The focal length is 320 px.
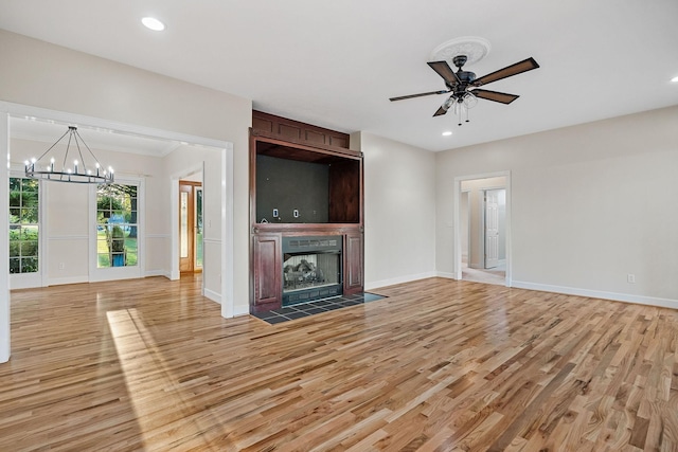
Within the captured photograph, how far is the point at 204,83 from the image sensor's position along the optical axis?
3779 millimetres

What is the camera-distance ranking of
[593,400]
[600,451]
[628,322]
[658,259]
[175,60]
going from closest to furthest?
[600,451]
[593,400]
[175,60]
[628,322]
[658,259]

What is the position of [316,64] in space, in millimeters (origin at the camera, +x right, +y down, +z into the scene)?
(-236, -1679, 3367)

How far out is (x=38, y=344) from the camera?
3172mm

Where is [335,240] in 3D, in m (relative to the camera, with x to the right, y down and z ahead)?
(-0.06, 0.24, 5.35)

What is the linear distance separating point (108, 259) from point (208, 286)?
3.21m

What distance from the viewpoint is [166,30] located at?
277 cm

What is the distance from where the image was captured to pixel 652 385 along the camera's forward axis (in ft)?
7.76

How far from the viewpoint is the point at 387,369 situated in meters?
2.64

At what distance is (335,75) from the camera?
362 cm

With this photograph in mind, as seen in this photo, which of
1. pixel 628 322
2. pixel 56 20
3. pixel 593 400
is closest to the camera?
pixel 593 400

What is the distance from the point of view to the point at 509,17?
8.47ft

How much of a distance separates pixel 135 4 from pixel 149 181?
5.69 m

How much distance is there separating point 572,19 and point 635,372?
2.86 meters

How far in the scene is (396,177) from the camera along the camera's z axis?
646 centimetres

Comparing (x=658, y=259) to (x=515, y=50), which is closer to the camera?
(x=515, y=50)

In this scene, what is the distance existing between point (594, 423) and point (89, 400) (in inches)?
126

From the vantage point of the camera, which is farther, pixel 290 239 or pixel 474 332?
pixel 290 239

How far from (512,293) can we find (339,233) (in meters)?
3.10

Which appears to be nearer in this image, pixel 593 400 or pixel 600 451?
pixel 600 451

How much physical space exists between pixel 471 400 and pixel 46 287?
736 cm

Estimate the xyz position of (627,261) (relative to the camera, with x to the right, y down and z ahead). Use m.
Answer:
(4.35, 0.54, 4.90)

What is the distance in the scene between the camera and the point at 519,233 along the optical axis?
6035 millimetres
